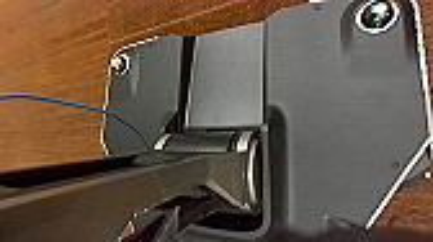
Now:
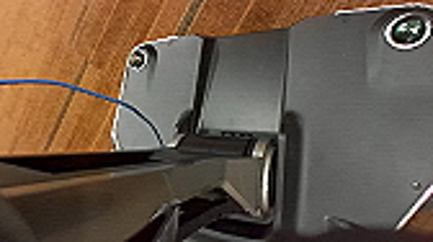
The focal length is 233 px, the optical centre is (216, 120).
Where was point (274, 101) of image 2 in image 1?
[256, 94]
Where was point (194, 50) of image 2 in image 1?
[175, 50]
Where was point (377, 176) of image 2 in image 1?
[359, 159]
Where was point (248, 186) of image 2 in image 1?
[233, 181]
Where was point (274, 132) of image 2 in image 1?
[258, 125]
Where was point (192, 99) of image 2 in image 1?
[176, 98]
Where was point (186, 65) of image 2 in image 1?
[168, 66]
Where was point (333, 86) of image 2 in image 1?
[311, 75]
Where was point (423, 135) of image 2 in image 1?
[399, 115]
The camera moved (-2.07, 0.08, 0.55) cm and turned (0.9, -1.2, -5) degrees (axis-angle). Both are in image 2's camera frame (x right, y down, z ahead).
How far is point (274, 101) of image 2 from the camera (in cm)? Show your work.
In image 1: (256, 94)
Lens distortion: small
Corrected for the turn = (256, 94) rotated by (-0.9, 1.2, 5) degrees = (263, 101)
Parallax in x = 263 - 274 = -11 px
Pixels from centre = 263 - 216 = 47 px
Depth = (focal length * move right - pixels from centre * move ahead) / parallax = (233 * (-2.07) - 47 * 0.55) / (-11) = (-482.31 - 25.85) / (-11) = -508.16 / (-11) = 46.2 cm
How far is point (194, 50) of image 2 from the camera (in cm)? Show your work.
In image 1: (175, 50)
Lens distortion: small
Corrected for the turn = (175, 50) rotated by (-0.9, 1.2, 5) degrees = (186, 51)
Parallax in x = 186 - 194 = -8 px, too small to triangulate
Depth by eye: about 52.8 cm
